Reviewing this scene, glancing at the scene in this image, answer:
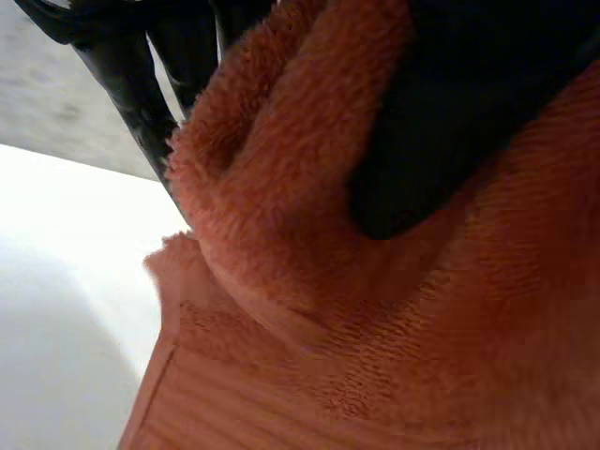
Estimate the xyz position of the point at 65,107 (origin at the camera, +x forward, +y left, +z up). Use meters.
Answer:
(0.537, 0.347, 0.178)

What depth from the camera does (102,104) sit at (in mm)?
570

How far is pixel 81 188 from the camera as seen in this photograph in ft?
1.609

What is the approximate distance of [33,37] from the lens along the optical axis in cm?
47.6

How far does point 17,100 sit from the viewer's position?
1.625 feet

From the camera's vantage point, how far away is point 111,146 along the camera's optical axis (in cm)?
60.9

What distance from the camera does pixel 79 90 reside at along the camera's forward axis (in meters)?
0.539

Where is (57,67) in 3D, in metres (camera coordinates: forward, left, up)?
(0.508, 0.339, 0.225)

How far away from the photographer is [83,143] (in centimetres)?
57.8

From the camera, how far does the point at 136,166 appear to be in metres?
0.655

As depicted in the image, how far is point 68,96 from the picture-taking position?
53.3 cm
